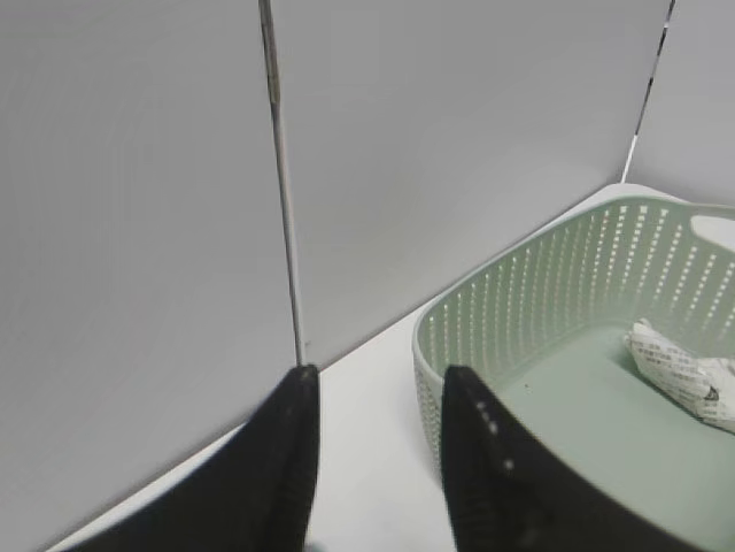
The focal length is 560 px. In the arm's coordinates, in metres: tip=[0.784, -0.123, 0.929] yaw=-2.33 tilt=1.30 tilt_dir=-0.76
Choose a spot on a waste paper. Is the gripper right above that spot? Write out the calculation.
Waste paper: at (677, 361)
Spot straight below the gripper: below the picture
Error right in the picture ≈ 0.215 m
Error up in the picture ≈ 0.207 m
Picture right, in the arm's axes = (cos(yaw), sin(yaw)) = (cos(-2.33), sin(-2.33)) = (-0.688, -0.725)
Picture up, in the arm's axes = (-sin(yaw), cos(yaw)) = (0.725, -0.688)
Move = error right · picture right + error up · picture up = 0.215 · (-0.688, -0.725) + 0.207 · (0.725, -0.688) = (0.002, -0.298) m
Goal = tip + move = (0.784, -0.123) + (0.002, -0.298) = (0.786, -0.421) m
Distance to move = √(0.002² + (-0.298)²) = 0.298 m
Lined up (within 0.02 m)? 0.298 ≥ 0.02, so no
